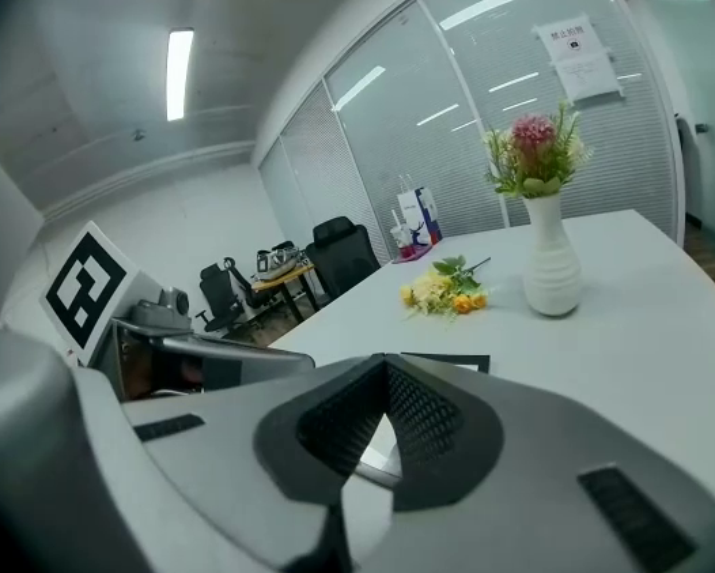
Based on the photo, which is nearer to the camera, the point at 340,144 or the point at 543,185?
the point at 543,185

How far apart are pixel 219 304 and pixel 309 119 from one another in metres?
2.892

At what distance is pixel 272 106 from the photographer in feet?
7.064

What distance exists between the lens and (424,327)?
0.418 metres

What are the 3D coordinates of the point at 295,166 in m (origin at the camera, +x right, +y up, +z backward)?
(-0.876, 1.574, -2.456)

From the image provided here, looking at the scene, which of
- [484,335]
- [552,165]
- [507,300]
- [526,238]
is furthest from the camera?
[526,238]

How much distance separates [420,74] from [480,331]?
5.240 ft

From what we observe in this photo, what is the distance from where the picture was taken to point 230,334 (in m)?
3.181

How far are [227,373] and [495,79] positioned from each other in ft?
5.033

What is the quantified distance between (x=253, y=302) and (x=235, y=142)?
267.9 centimetres

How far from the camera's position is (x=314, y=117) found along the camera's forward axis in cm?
178.0

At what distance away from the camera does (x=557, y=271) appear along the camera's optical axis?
218 mm

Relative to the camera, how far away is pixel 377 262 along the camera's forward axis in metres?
1.690

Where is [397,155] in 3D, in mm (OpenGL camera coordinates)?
(293, 1013, -1376)

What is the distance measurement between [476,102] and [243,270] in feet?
12.939

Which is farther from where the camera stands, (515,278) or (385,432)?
(515,278)

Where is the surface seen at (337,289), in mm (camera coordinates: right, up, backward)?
(-162, -23, -1691)

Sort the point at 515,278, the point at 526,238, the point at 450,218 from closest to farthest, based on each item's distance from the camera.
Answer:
the point at 515,278
the point at 526,238
the point at 450,218

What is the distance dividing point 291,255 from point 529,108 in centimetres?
212.7

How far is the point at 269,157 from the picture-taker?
285.6 centimetres

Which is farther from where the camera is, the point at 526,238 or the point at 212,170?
the point at 212,170

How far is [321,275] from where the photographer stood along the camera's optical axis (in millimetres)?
1725

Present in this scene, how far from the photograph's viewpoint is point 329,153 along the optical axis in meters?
1.898
